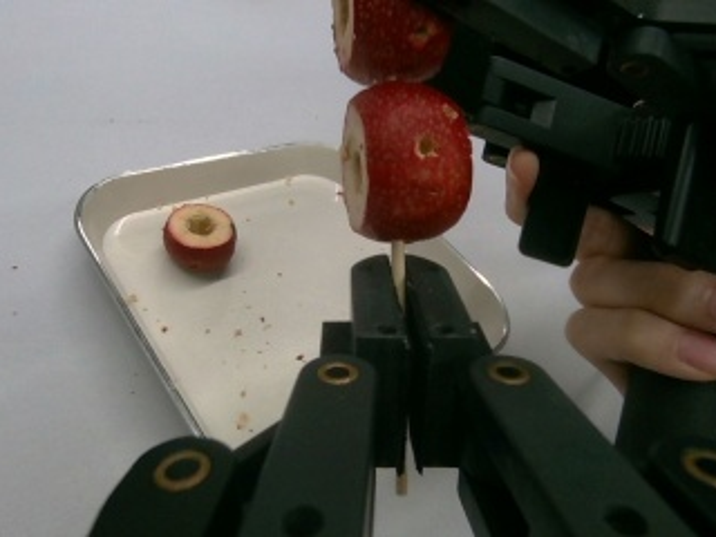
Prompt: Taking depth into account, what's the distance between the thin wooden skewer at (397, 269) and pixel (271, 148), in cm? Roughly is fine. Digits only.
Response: 18

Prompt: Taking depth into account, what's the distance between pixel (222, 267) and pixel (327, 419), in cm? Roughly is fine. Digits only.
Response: 16

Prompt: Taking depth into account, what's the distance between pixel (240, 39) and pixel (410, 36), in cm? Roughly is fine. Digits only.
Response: 34

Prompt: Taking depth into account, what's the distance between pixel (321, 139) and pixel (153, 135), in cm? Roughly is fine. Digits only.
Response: 10

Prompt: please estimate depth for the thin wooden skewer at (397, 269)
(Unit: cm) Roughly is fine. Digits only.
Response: 9

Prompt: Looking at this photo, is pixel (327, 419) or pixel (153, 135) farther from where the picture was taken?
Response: pixel (153, 135)

